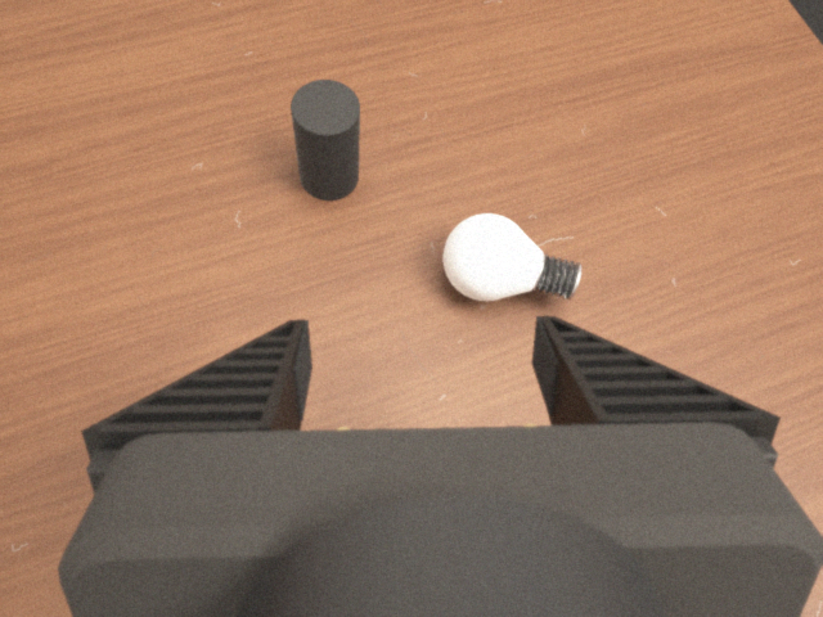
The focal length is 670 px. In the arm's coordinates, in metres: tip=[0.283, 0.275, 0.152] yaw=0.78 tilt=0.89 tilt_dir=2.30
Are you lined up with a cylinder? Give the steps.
Cylinder: pixel (327, 138)
Going straight down, the gripper lands at: (399, 420)
Offset right in the image: about -0.030 m
Offset up in the image: about 0.102 m
Image right, in the arm's axes = (cos(yaw), sin(yaw)) = (cos(0.78), sin(0.78)) = (0.711, 0.703)
Image up, in the arm's axes = (-sin(yaw), cos(yaw)) = (-0.703, 0.711)
Move = offset right * image right + offset up * image up = -0.030 * (0.711, 0.703) + 0.102 * (-0.703, 0.711) = (-0.093, 0.051) m
Goal = tip + move = (0.283, 0.275) + (-0.093, 0.051) = (0.190, 0.326) m
Distance to move = sqrt((-0.093)^2 + 0.051^2) = 0.106 m
Lined up (within 0.02 m)? 0.106 >= 0.02, so no
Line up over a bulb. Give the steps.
Bulb: pixel (503, 261)
Going straight down, the gripper lands at: (399, 420)
Offset right in the image: about 0.039 m
Offset up in the image: about 0.055 m
Image right, in the arm's axes = (cos(yaw), sin(yaw)) = (cos(0.78), sin(0.78)) = (0.711, 0.703)
Image up, in the arm's axes = (-sin(yaw), cos(yaw)) = (-0.703, 0.711)
Move = offset right * image right + offset up * image up = 0.039 * (0.711, 0.703) + 0.055 * (-0.703, 0.711) = (-0.011, 0.067) m
Goal = tip + move = (0.283, 0.275) + (-0.011, 0.067) = (0.272, 0.342) m
Distance to move = sqrt((-0.011)^2 + 0.067^2) = 0.068 m
Lined up before the move (within 0.02 m)? 0.068 >= 0.02, so no
